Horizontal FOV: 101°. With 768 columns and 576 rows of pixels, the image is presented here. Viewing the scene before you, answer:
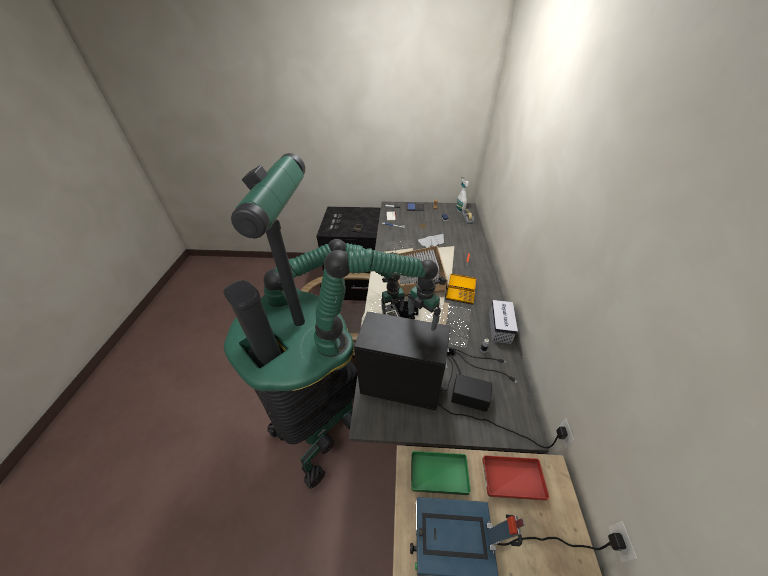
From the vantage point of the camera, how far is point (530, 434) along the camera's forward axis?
4.426 ft

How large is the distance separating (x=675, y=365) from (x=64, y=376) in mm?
3342

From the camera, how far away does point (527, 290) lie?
63.61 inches

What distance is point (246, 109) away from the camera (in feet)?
8.130

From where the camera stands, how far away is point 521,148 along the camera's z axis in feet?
5.802

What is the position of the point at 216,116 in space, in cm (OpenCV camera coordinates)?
(-132.7, -135.9, 252.7)

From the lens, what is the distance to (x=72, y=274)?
2.292 m

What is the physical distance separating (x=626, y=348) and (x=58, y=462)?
10.058 ft

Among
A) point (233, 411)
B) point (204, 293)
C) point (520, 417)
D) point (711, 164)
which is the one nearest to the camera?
point (711, 164)

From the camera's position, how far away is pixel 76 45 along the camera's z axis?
88.99 inches

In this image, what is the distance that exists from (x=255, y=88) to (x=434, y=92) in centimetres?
132.7

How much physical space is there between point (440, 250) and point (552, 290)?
1031 mm

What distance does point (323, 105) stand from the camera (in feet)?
7.955

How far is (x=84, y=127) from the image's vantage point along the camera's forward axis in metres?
2.341

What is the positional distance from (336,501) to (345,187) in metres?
2.370

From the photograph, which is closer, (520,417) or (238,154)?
(520,417)

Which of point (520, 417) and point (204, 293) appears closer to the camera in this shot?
point (520, 417)

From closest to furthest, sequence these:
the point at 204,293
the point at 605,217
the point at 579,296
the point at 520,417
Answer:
the point at 605,217 < the point at 579,296 < the point at 520,417 < the point at 204,293

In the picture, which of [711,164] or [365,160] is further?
[365,160]

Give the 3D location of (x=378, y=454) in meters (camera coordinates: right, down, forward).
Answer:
(-0.035, 1.045, 2.002)

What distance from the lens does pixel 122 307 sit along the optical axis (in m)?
2.714

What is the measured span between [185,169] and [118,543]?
270.2cm

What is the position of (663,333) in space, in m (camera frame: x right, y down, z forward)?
(0.679, 0.110, 0.774)
